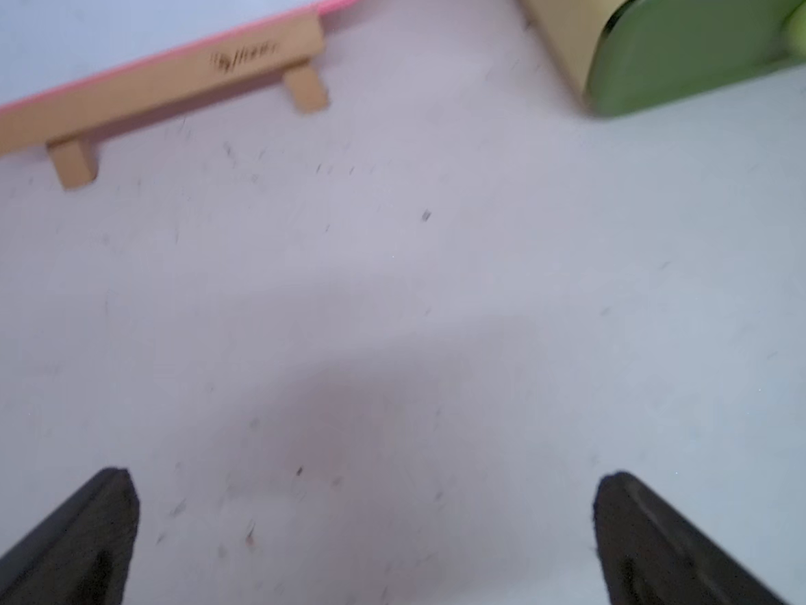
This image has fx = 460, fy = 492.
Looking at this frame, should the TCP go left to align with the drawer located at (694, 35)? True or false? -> False
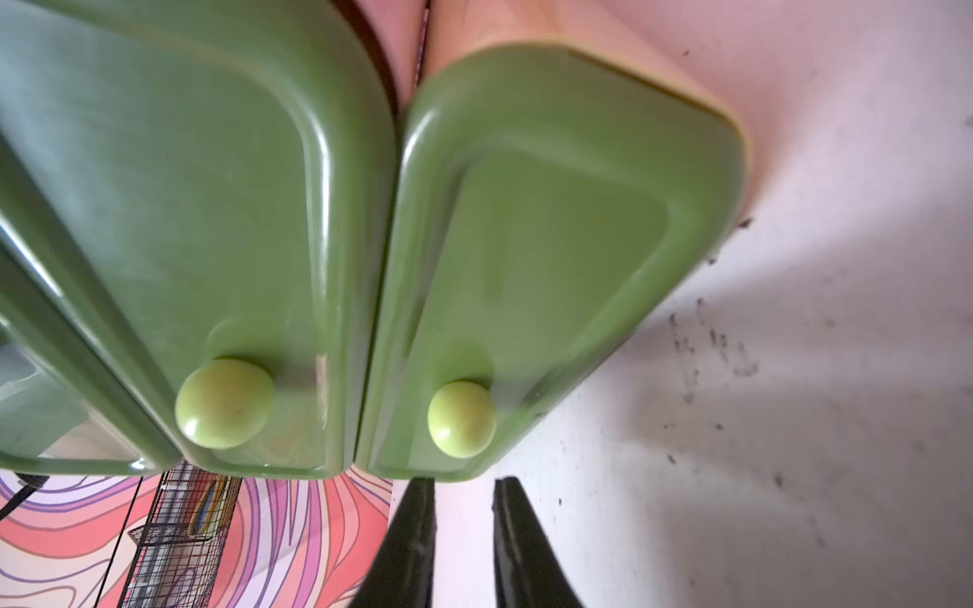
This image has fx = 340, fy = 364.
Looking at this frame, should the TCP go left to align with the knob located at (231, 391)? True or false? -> True
